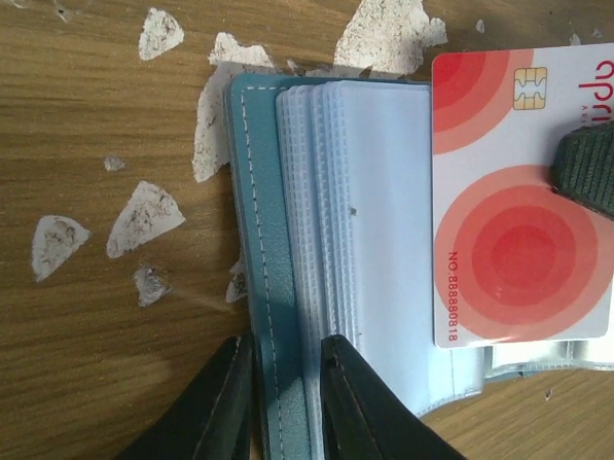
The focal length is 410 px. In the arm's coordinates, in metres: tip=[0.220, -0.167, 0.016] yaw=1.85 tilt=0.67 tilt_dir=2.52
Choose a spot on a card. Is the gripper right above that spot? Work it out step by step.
Card: at (524, 256)
Spot straight below the gripper: (286, 362)
Gap right in the image ≈ 0.071 m
Gap up in the image ≈ 0.020 m
Image right, in the arm's axes = (cos(yaw), sin(yaw)) = (cos(1.85), sin(1.85)) = (-0.276, 0.961)
Image up, in the arm's axes = (-sin(yaw), cos(yaw)) = (-0.961, -0.276)
Move = gap right × image right + gap up × image up = 0.071 × (-0.276, 0.961) + 0.020 × (-0.961, -0.276) = (-0.039, 0.063) m
Goal = tip + move = (0.220, -0.167) + (-0.039, 0.063) = (0.181, -0.104) m
Distance to move = √((-0.039)² + 0.063²) = 0.074 m
Lined up (within 0.02 m)? 0.074 ≥ 0.02, so no
